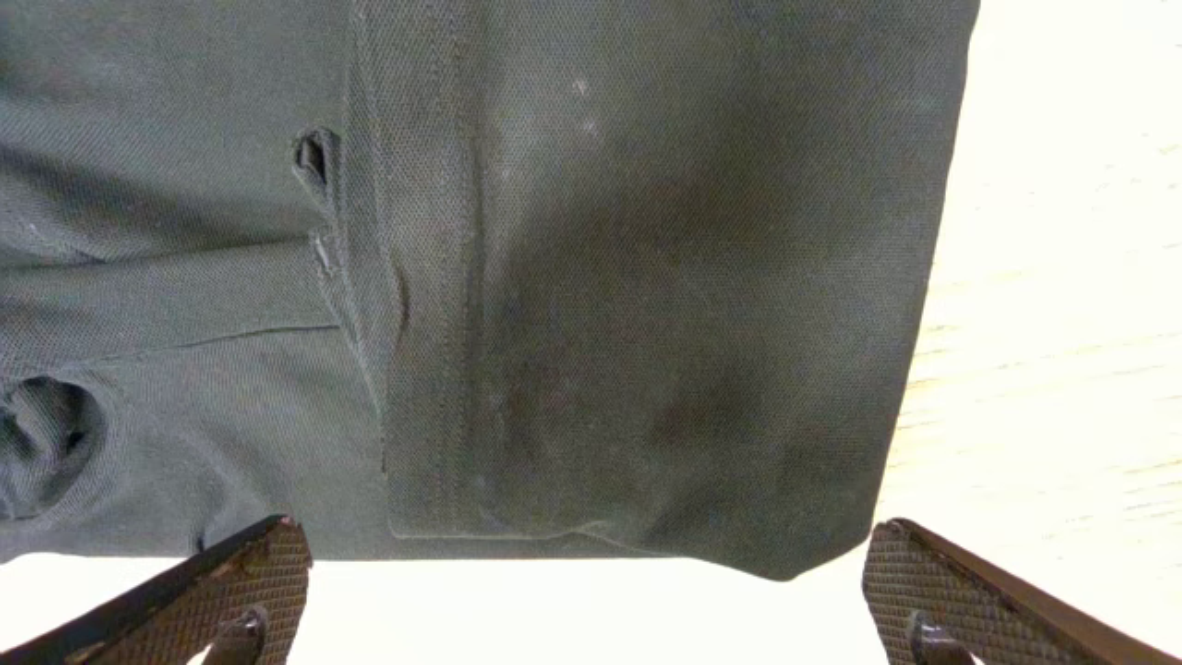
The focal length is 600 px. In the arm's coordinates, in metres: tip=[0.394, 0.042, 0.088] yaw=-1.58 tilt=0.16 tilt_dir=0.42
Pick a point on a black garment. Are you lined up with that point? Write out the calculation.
Black garment: at (580, 368)
Where the gripper would land: (605, 375)
Offset right in the image ≈ -0.007 m
Offset up in the image ≈ 0.002 m
Image right, in the arm's axes = (cos(yaw), sin(yaw)) = (cos(-1.58), sin(-1.58)) = (-0.009, -1.000)
Image up, in the arm's axes = (-sin(yaw), cos(yaw)) = (1.000, -0.009)
Move = offset right × image right + offset up × image up = -0.007 × (-0.009, -1.000) + 0.002 × (1.000, -0.009) = (0.002, 0.007) m
Goal = tip + move = (0.394, 0.042) + (0.002, 0.007) = (0.396, 0.049) m
Distance to move = √(0.002² + 0.007²) = 0.007 m
Lined up (within 0.02 m)? 0.007 < 0.02, so yes
